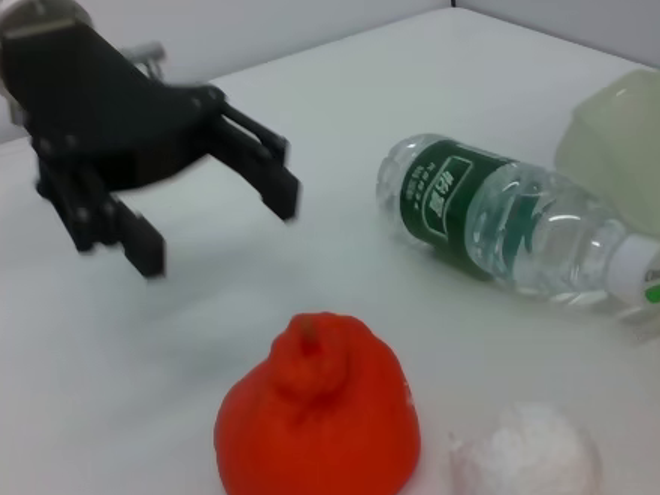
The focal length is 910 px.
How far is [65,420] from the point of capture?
1.480 feet

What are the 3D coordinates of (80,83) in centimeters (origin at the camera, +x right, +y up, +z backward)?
(-10.8, 7.1, -39.9)

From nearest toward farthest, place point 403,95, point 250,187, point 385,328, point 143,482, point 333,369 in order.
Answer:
point 333,369 < point 143,482 < point 385,328 < point 250,187 < point 403,95

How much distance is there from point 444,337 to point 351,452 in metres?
0.124

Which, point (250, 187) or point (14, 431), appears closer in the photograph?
point (14, 431)

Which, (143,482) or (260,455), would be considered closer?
(260,455)

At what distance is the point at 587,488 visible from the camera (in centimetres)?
31.6

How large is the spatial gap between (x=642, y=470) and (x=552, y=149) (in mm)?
305

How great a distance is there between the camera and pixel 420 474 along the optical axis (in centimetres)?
37.1

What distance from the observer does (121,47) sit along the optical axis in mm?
857

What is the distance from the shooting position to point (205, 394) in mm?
448

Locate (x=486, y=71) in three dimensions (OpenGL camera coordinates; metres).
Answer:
(0.132, 0.148, -0.768)

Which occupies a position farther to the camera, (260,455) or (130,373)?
(130,373)

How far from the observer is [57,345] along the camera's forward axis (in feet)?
1.692

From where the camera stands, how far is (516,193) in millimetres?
451

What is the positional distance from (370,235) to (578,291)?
152 millimetres

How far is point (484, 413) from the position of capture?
0.396m

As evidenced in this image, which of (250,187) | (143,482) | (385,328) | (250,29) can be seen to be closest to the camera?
(143,482)

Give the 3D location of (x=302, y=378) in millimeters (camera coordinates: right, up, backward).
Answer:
(-10, -49, -340)

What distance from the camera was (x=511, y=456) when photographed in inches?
12.53

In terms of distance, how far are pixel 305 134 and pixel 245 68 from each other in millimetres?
216

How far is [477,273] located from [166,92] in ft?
0.638

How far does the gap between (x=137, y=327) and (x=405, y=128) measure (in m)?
0.278
